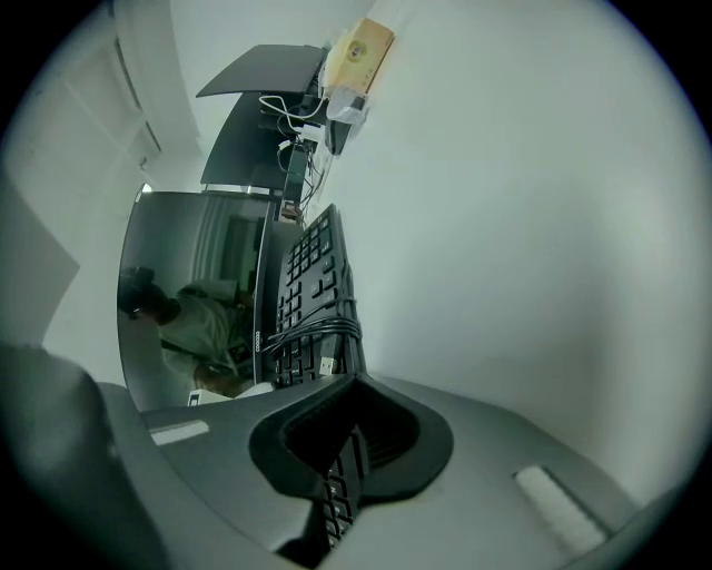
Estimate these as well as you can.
> Depth-wise, which is further back, the point at x=374, y=311 or the point at x=438, y=243? Return JSON.
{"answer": "point at x=374, y=311"}
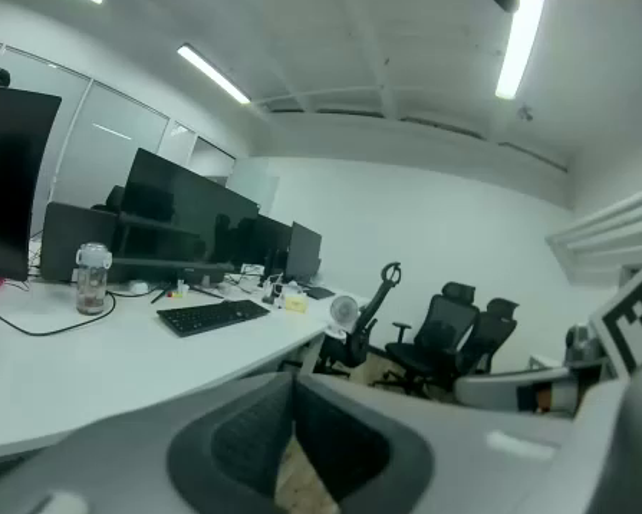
> Depth-wise, which is further back, the keyboard seen at x=211, y=316 or the point at x=444, y=322? Return JSON.
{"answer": "point at x=444, y=322"}
